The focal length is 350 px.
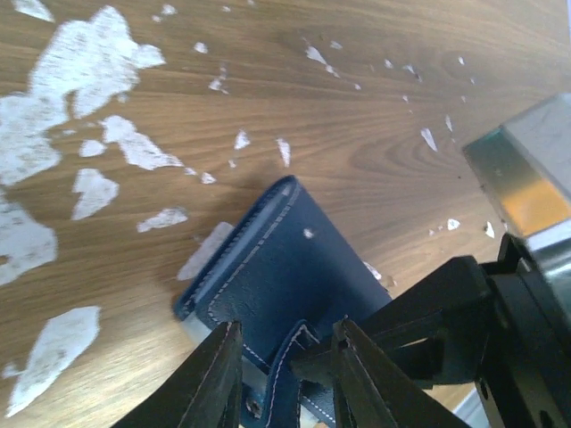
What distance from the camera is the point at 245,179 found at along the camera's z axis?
0.161 meters

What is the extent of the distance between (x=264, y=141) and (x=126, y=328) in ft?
0.327

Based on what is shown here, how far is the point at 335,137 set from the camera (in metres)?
0.197

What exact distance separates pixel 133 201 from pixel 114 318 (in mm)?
43

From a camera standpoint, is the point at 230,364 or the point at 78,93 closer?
the point at 230,364

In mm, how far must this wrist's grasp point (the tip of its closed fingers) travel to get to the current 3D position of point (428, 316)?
54

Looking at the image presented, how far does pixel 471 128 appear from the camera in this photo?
29.8 centimetres

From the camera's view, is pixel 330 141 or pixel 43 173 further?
pixel 330 141

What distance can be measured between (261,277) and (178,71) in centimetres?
9.1

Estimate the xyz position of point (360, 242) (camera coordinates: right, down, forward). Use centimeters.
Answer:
(4.5, 1.5, 20.8)

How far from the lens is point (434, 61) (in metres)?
0.264

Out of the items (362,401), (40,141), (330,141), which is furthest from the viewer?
(330,141)

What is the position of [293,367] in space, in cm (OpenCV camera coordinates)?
(0.4, 6.1, 14.2)

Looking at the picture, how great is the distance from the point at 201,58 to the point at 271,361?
0.130 metres

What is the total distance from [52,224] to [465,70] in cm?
31.9

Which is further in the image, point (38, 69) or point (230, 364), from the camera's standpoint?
point (38, 69)

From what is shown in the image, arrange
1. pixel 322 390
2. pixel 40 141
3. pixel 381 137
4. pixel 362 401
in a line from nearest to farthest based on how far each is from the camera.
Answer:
pixel 362 401, pixel 40 141, pixel 322 390, pixel 381 137

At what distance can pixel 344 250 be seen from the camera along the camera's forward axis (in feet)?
0.580

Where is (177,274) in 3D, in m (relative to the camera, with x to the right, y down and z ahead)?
(-0.043, 0.023, 0.140)

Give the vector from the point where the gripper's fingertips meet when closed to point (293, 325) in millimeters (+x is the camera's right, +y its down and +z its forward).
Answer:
(3, 12, 55)

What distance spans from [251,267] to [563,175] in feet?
0.352

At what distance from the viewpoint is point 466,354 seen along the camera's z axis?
134mm

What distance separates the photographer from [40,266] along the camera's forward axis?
11.3 cm

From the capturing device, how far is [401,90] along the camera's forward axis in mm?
236

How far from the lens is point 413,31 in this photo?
9.78 inches

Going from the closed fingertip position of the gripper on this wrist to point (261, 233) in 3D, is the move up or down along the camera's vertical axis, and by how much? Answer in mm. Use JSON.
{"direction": "up", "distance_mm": 28}

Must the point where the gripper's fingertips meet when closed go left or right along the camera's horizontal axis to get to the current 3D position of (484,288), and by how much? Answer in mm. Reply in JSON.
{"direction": "right", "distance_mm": 65}
